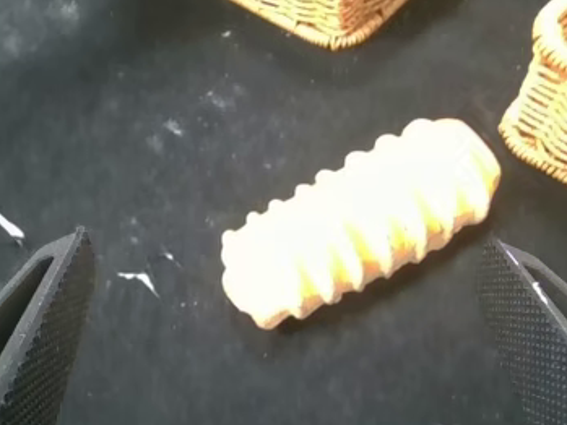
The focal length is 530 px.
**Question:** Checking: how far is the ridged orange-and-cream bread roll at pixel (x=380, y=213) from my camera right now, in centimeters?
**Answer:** 24.7

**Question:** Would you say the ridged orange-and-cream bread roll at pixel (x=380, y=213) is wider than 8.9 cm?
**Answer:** no

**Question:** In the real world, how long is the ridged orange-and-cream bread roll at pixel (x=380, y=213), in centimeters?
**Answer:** 14.6

